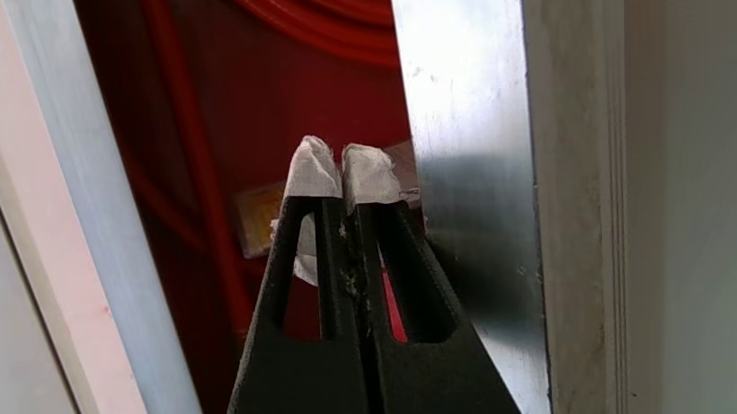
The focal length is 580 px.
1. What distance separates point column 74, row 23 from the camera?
12.1 inches
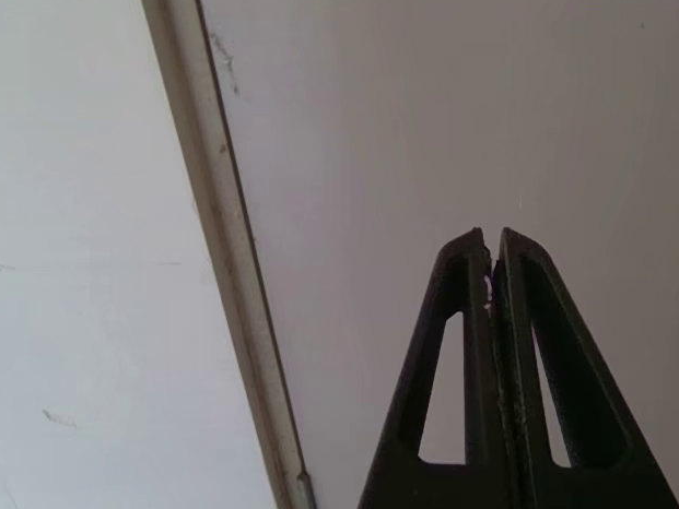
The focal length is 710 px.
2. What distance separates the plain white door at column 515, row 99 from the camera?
23.7 inches
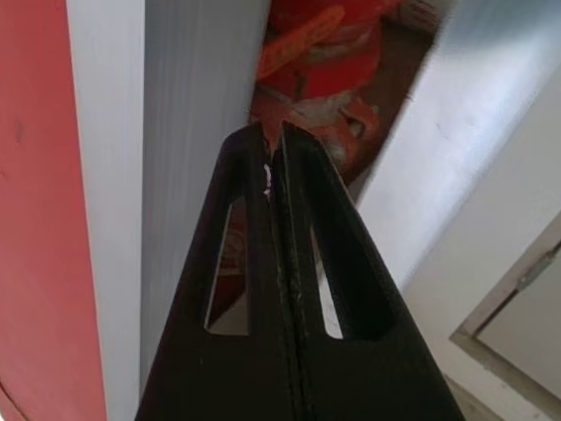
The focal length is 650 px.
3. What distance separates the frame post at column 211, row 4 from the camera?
5.0 inches
